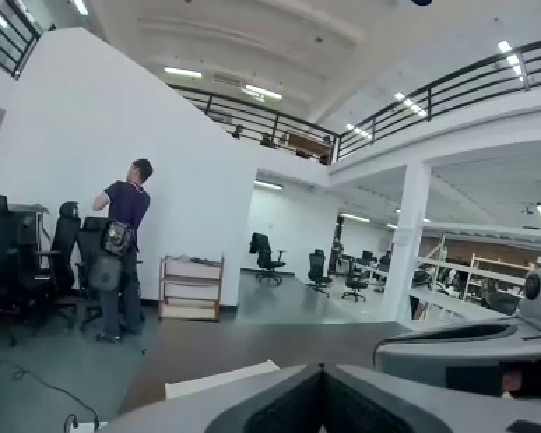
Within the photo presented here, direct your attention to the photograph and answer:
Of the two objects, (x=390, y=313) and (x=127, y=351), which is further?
(x=390, y=313)

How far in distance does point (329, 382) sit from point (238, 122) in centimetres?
504.7

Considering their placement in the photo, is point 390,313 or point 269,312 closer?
point 390,313

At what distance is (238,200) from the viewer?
2837 millimetres

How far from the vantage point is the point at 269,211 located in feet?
17.82

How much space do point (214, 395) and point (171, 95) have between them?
328.1 centimetres

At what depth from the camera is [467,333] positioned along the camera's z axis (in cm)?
8.9

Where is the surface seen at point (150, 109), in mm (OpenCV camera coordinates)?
(-1508, -1357, 2509)

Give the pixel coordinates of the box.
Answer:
[221,382]

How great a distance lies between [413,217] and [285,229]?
3486mm

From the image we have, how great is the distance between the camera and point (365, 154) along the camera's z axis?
136.19 inches

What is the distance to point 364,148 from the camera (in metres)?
3.52

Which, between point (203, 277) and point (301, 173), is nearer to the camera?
point (203, 277)

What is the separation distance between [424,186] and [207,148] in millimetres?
2863

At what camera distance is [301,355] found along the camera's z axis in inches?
24.33

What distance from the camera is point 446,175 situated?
294.9cm

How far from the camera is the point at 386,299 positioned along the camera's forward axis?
7.961 ft

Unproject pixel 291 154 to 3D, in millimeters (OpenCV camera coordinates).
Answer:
(426, -1357, 4612)
